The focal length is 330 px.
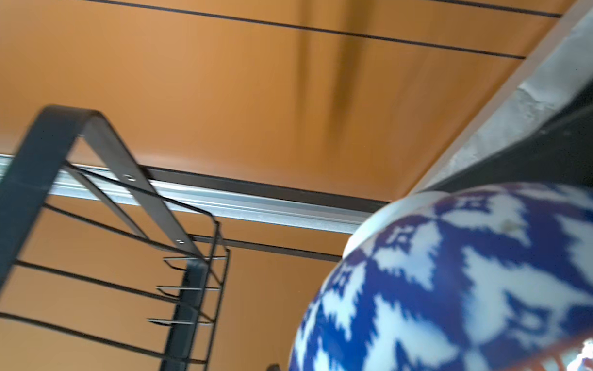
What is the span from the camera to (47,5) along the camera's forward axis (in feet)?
0.932

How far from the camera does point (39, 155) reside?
111 millimetres

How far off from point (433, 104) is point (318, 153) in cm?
16.0

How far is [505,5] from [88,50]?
36.5cm

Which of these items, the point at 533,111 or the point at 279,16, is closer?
the point at 533,111

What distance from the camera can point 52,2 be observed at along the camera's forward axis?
28.1cm

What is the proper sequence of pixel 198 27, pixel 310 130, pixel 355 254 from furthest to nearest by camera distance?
1. pixel 310 130
2. pixel 198 27
3. pixel 355 254

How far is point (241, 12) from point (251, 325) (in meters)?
0.420

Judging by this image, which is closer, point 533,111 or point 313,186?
point 533,111

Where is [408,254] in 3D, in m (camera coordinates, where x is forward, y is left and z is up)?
(0.062, -0.021, -0.012)

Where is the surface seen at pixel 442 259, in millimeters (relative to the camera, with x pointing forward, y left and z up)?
(57, -25, -12)

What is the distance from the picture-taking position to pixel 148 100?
1.260ft

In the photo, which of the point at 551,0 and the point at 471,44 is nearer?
the point at 551,0

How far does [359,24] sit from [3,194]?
9.78 inches

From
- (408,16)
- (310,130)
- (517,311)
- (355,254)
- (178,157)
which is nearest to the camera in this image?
(517,311)

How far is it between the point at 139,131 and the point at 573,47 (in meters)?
0.456

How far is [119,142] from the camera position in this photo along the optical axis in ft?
0.464

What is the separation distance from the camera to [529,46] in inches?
10.37

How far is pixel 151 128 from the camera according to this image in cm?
43.7

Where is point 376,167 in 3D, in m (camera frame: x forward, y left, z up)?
(0.455, -0.111, 0.023)

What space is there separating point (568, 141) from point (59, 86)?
46.6 centimetres

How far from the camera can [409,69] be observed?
298 millimetres

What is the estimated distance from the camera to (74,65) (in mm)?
348
